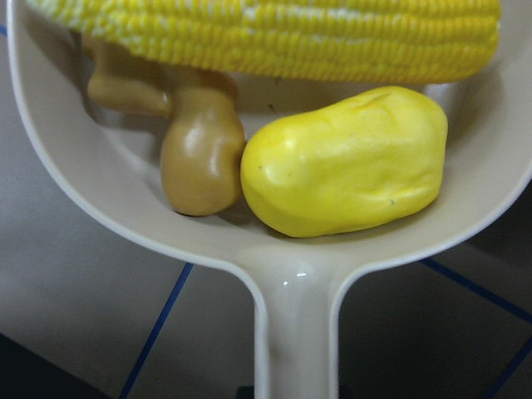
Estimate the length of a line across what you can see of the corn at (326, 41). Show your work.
True span ≈ 15.1 cm
Edge pixels: (111, 41), (497, 41)
Span in the image = 497 − 111 = 386 px
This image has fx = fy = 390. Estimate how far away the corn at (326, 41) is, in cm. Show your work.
Distance = focal length × true span / span in the image = 390 × 15.1 / 386 = 15.3 cm
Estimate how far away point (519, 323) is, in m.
0.43
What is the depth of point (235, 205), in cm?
18.1
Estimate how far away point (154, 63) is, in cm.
16.6
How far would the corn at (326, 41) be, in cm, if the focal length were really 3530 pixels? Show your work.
Distance = focal length × true span / span in the image = 3530 × 15.1 / 386 = 138.1 cm
